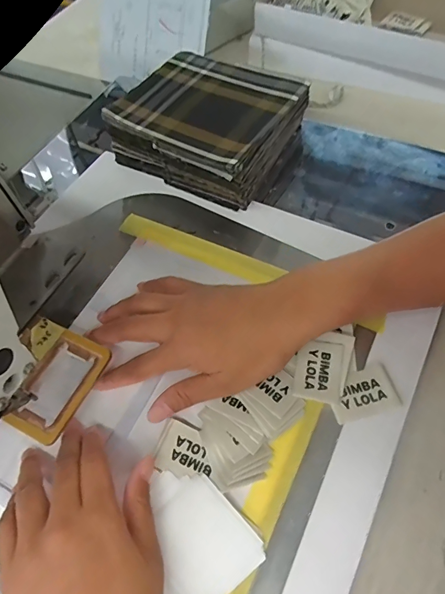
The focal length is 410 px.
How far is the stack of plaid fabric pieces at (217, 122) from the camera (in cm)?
44.4
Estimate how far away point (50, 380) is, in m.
0.32
